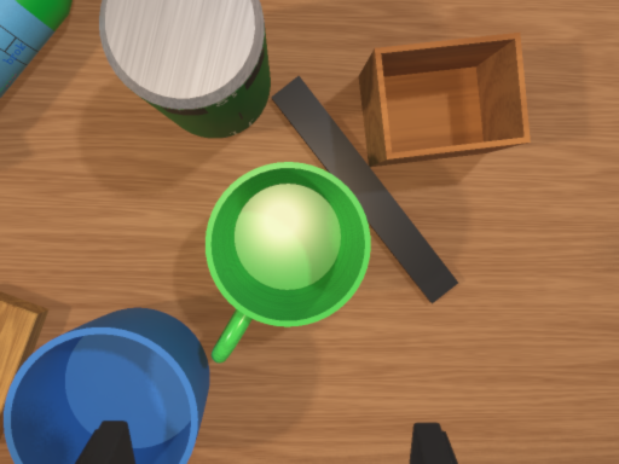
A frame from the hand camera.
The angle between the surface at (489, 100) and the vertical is 0 deg.
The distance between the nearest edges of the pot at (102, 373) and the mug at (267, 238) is 1 cm.
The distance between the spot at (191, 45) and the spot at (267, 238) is 14 cm.
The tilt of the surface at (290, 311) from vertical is 4 deg.
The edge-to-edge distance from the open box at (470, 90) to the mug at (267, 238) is 3 cm.
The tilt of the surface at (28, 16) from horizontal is 52 deg.
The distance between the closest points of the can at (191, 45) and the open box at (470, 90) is 6 cm.
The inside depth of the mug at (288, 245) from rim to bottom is 7 cm.
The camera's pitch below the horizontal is 86 deg.
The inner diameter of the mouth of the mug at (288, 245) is 8 cm.
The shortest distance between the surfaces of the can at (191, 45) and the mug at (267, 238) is 3 cm.
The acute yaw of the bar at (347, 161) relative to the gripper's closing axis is 52 deg.
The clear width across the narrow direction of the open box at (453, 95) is 6 cm.
